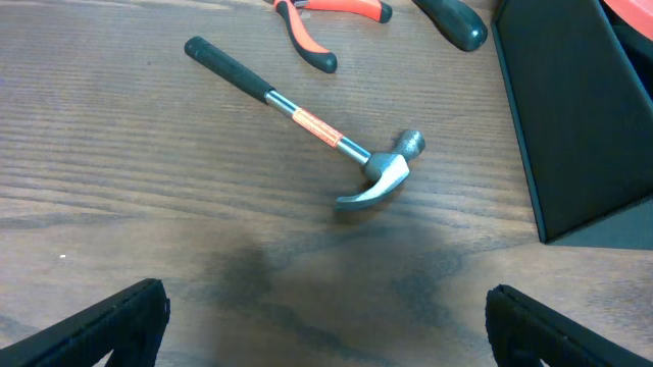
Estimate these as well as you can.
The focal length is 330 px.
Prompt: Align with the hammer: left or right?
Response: Right.

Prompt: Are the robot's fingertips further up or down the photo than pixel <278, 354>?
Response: Up.

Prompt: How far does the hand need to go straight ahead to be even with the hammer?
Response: 96 millimeters.

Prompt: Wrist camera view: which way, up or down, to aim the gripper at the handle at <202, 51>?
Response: Up.

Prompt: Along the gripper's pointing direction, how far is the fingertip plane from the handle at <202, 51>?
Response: 180 millimeters.

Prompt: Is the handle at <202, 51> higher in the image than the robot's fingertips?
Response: Yes.

